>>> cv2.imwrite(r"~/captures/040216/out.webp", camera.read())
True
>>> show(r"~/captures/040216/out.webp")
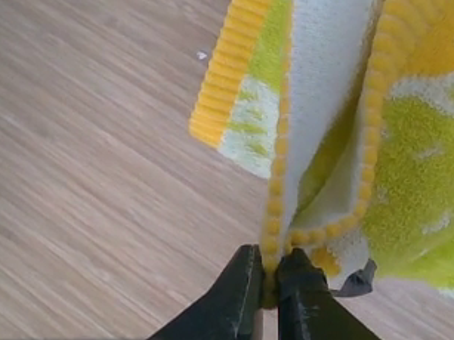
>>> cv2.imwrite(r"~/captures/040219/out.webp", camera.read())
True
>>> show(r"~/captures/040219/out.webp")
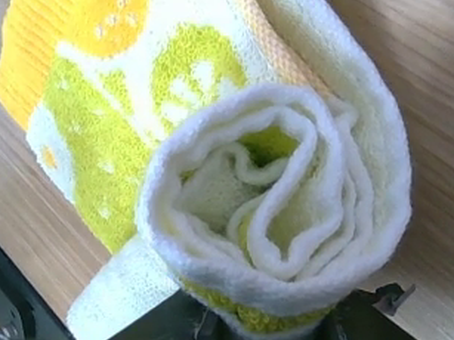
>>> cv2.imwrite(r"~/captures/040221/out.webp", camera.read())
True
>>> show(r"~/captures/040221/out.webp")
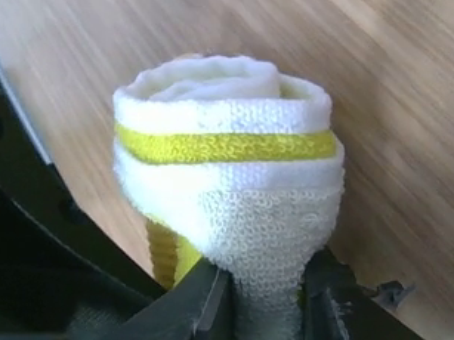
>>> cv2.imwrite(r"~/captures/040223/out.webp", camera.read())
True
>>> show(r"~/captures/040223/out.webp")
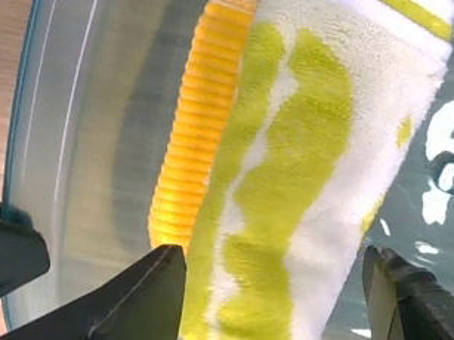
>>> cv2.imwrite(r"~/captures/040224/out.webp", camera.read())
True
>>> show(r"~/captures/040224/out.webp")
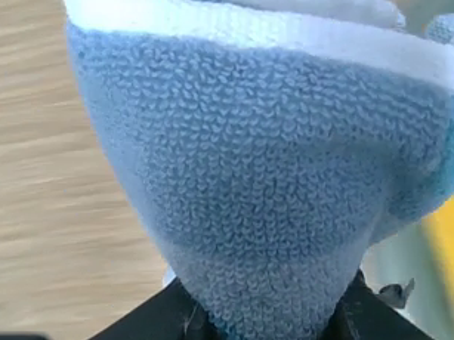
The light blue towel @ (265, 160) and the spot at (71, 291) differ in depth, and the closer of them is the light blue towel @ (265, 160).
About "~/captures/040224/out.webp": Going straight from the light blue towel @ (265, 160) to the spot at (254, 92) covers 10 millimetres.
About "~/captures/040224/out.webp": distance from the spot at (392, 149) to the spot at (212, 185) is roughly 26 millimetres
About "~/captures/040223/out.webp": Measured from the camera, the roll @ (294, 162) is 162 millimetres away.
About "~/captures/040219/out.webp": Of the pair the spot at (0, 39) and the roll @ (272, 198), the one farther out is the spot at (0, 39).
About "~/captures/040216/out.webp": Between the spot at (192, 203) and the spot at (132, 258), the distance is 49 millimetres.
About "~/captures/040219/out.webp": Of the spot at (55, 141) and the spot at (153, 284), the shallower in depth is the spot at (153, 284).
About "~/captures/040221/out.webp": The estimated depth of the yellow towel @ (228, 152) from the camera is 118 millimetres.
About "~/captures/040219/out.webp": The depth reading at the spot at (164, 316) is 96 millimetres.
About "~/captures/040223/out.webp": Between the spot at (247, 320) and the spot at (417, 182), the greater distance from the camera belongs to the spot at (417, 182).
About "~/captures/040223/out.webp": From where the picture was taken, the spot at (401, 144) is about 162 millimetres away.
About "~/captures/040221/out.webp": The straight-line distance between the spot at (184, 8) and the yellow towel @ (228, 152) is 84 millimetres.
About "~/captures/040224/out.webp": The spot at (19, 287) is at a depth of 389 millimetres.
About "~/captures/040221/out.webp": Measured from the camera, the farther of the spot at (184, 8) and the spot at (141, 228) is the spot at (141, 228).
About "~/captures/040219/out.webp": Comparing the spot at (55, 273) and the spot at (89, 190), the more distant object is the spot at (55, 273).
